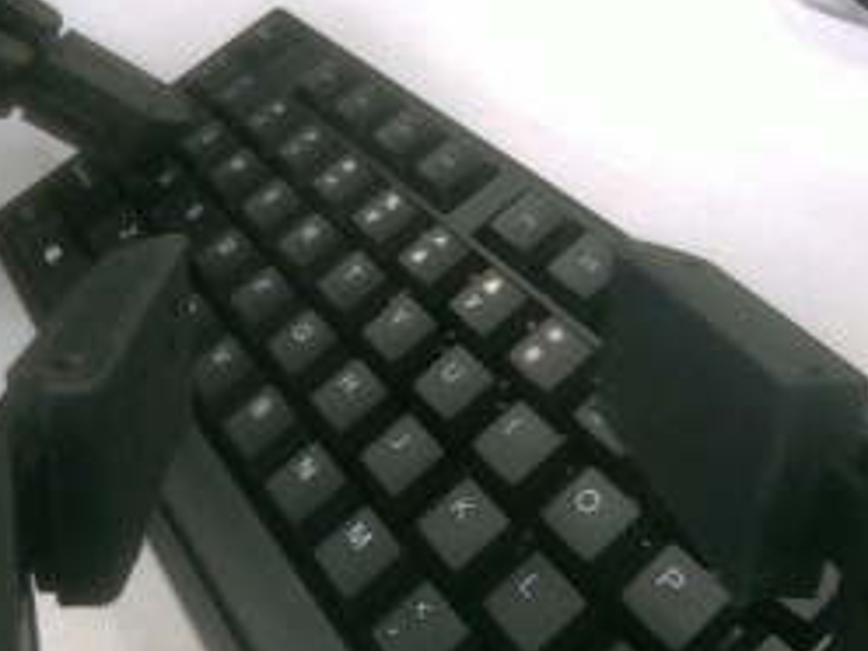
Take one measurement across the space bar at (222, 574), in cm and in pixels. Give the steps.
Real size ~ 2.4 cm
Edge pixels: (185, 600), (275, 540)
Size in the image = sqrt((275 - 185)**2 + (600 - 540)**2) = 108 px
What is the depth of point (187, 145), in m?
0.237
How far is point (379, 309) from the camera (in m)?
0.184
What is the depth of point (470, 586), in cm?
14.1
